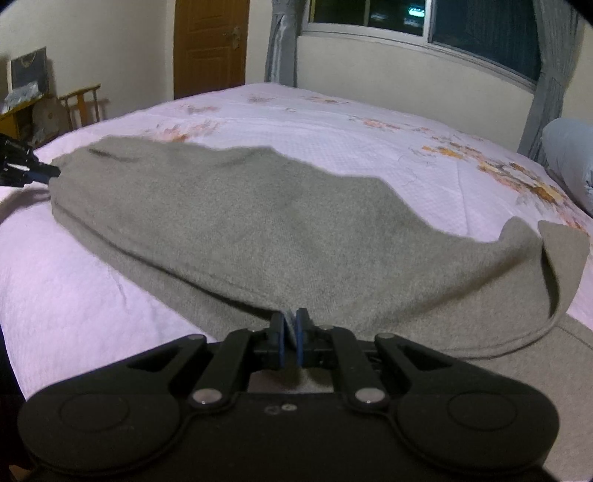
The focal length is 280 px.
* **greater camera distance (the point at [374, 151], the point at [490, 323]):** the point at [374, 151]
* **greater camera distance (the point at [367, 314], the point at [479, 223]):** the point at [479, 223]
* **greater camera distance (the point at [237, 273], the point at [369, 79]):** the point at [369, 79]
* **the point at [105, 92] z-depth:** 153.6 cm
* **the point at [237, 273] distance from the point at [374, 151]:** 41.1 cm
